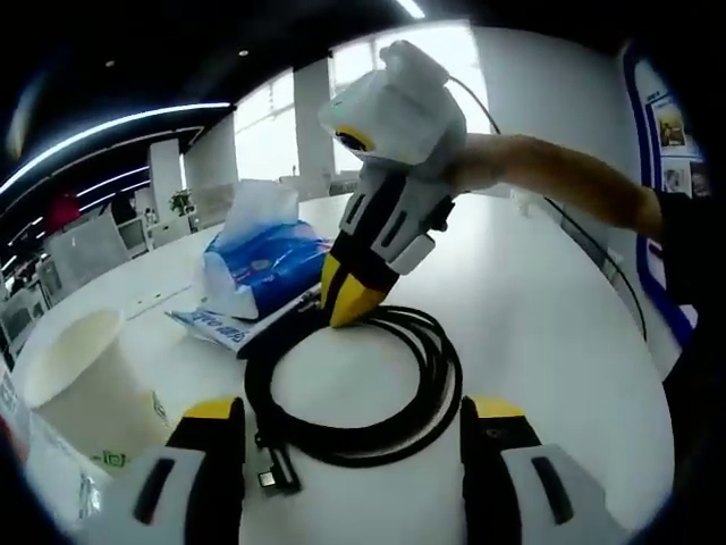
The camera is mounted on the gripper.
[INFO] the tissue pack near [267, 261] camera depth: 0.197 m
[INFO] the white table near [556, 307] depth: 0.192 m
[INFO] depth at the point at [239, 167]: 3.723 m
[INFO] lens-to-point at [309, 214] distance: 0.736 m
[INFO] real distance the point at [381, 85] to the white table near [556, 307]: 0.254 m
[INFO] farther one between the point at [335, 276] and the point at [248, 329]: the point at [335, 276]
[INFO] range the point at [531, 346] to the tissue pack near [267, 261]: 0.230 m
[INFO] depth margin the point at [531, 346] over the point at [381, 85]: 0.061 m
